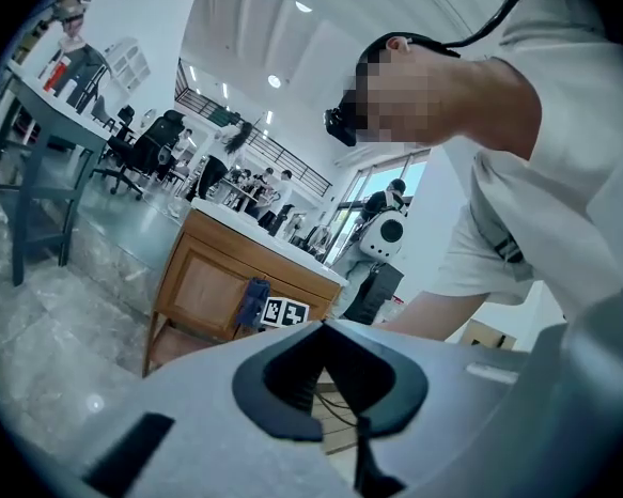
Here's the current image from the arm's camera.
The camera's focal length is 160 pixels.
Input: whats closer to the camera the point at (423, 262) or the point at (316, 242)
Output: The point at (423, 262).
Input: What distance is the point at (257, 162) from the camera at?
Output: 575 cm.
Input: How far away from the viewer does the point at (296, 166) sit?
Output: 637 cm.
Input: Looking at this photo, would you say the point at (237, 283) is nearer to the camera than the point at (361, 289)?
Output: Yes.
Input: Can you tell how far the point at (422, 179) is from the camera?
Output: 294 cm.
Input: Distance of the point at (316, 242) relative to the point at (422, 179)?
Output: 348 cm.
